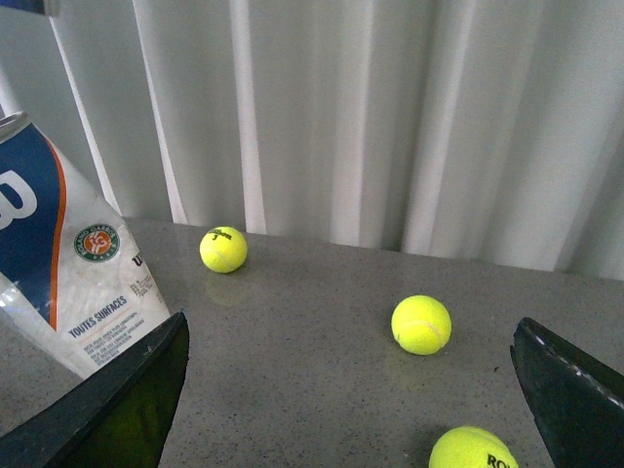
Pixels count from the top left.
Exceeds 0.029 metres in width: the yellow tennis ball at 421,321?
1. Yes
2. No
1
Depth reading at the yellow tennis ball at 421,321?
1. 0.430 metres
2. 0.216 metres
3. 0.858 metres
1
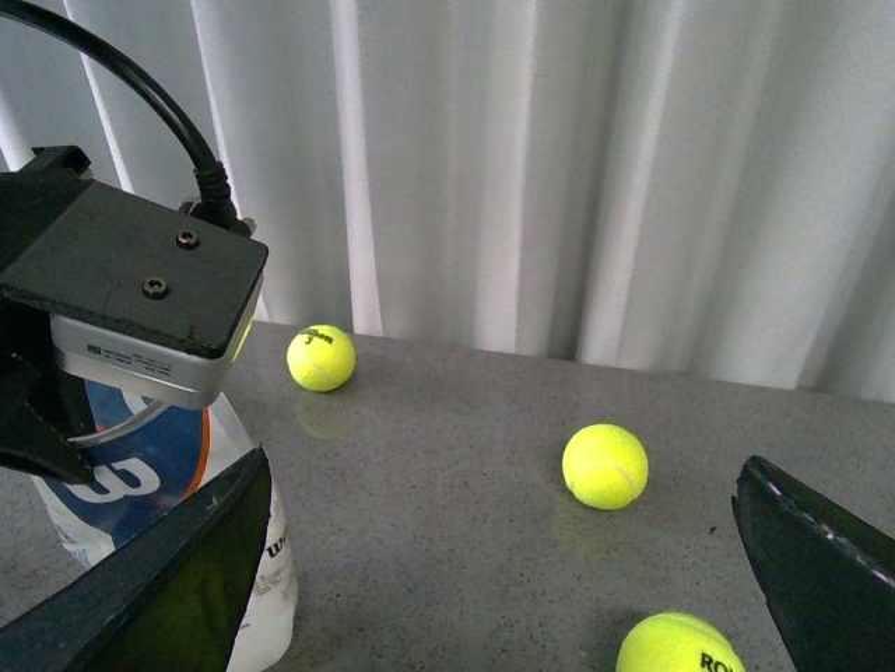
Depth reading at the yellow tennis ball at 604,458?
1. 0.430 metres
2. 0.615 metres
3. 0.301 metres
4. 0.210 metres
1
